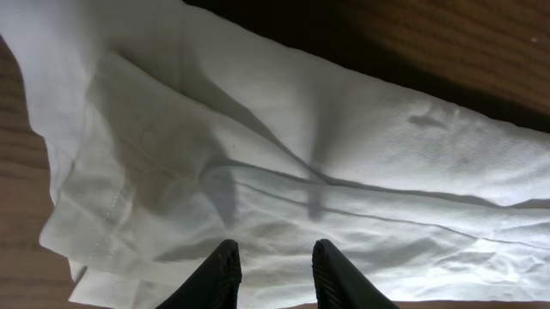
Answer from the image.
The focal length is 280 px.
Question: In the tool frame, what's the up-or-down component of the offset to the fabric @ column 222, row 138 from the tool axis?
A) down 4 centimetres
B) up 4 centimetres
Answer: B) up 4 centimetres

Question: Compute the distance along the gripper's forward axis from the finger tips to the fabric. Use centimeters. No need to be exact.
Answer: 1 centimetre

Question: hmm, the fabric... left of my hand or right?
A) left
B) right
Answer: A) left

